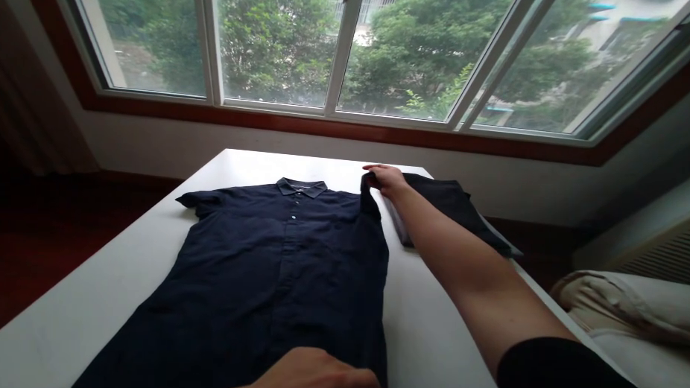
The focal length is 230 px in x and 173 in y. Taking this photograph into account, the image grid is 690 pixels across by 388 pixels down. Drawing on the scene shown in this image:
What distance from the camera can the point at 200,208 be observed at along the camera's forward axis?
22.13 inches

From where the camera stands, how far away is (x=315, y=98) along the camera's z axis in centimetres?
719.3

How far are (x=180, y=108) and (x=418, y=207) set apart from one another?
1.632 metres

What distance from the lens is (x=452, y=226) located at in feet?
1.278

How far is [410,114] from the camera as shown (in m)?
7.040

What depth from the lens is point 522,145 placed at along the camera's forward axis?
63.99 inches

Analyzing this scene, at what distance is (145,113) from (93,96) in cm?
29.5

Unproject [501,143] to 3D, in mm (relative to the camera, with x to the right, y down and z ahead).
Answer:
(953, -431, 1626)

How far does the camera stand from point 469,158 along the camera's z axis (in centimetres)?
174.6

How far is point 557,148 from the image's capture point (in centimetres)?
163.8

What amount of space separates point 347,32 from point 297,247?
1274mm

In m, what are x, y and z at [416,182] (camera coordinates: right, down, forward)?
(0.227, -0.053, 0.818)

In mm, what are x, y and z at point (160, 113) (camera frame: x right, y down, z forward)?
(-1261, -732, 1334)

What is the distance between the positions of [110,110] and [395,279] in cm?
211.3

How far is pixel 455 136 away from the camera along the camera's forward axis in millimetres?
1579

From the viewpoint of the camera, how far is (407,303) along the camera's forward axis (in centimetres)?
47.9
